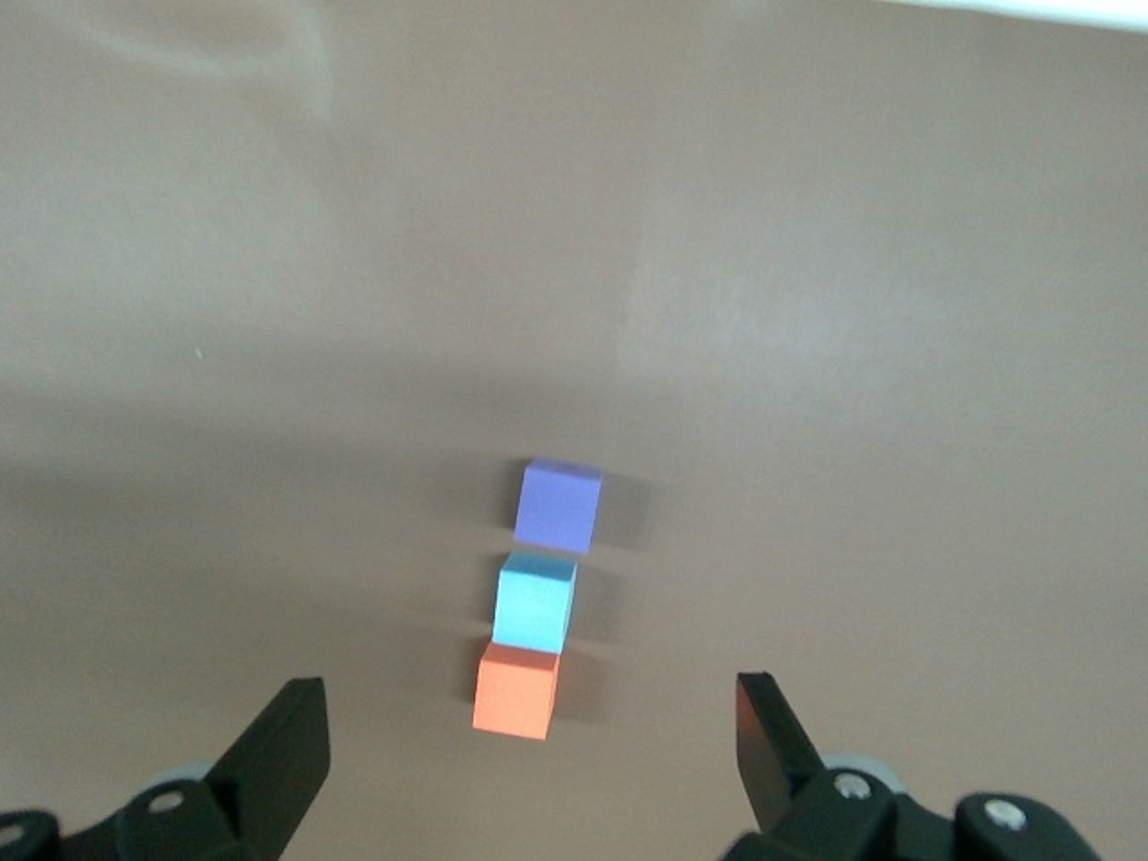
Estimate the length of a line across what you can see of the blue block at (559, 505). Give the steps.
Real size: about 6.1 cm
Opposite edges: (520, 498), (596, 512)
Apparent size = sqrt((596 - 520)^2 + (512 - 498)^2) = 77 px
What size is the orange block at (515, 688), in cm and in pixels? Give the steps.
Real size: about 6.9 cm
Opposite edges: (508, 732), (522, 649)
Apparent size = sqrt((522 - 508)^2 + (732 - 649)^2) = 84 px
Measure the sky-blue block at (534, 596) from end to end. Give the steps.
Real size: about 8.0 cm
Opposite edges: (526, 649), (541, 555)
Apparent size = sqrt((541 - 526)^2 + (649 - 555)^2) = 95 px
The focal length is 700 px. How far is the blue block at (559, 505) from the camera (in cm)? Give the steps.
Distance from the camera = focal length * real size / apparent size = 700 * 6.1 / 77 = 55.5 cm
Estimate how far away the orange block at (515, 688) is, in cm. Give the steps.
Distance from the camera = focal length * real size / apparent size = 700 * 6.9 / 84 = 57.5 cm
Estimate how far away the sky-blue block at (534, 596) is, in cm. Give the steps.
Distance from the camera = focal length * real size / apparent size = 700 * 8.0 / 95 = 58.9 cm
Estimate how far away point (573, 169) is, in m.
0.57
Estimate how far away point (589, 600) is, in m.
0.62
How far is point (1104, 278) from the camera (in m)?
0.55
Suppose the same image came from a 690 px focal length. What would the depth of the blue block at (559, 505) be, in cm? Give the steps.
Distance from the camera = focal length * real size / apparent size = 690 * 6.1 / 77 = 54.7 cm
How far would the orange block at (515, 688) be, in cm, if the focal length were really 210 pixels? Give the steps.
Distance from the camera = focal length * real size / apparent size = 210 * 6.9 / 84 = 17.2 cm
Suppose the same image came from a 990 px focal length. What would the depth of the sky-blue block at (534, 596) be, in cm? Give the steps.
Distance from the camera = focal length * real size / apparent size = 990 * 8.0 / 95 = 83.4 cm
